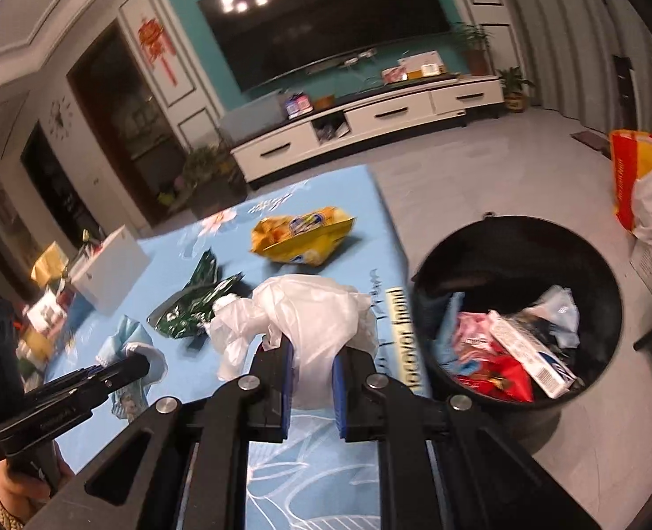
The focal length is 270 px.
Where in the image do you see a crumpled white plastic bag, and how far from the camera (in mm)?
[305, 314], 108 mm

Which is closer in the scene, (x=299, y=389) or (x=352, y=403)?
(x=352, y=403)

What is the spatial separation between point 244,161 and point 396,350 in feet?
6.197

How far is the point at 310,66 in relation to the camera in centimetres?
160.6

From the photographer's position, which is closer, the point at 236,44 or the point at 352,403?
the point at 352,403

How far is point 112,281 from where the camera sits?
484 mm

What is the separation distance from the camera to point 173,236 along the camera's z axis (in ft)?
2.124

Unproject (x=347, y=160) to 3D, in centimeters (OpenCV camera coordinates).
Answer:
(15.1, -70.5, 175.5)

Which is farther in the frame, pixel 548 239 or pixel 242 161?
pixel 242 161

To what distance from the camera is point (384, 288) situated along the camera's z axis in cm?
27.3

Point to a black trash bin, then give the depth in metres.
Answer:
[518, 247], 0.265 metres

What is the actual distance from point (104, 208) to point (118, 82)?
4.912 ft

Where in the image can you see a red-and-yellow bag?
[633, 172]

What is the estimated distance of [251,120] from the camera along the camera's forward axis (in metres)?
1.690

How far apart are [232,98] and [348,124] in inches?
37.27

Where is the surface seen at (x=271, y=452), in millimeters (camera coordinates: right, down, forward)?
(-42, 153, 181)

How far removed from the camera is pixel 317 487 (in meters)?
0.150

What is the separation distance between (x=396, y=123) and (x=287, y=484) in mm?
1908

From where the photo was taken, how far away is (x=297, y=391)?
4.05 inches

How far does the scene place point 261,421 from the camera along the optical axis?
66 millimetres
